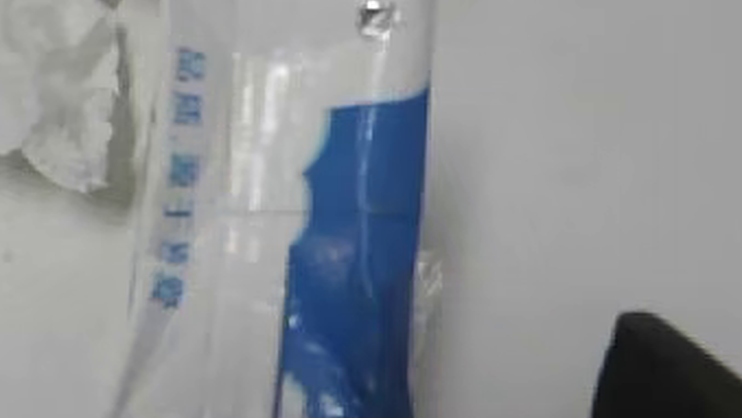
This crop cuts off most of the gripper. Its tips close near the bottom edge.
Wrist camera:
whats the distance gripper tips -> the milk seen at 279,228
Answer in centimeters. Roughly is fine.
I estimate 2 cm.
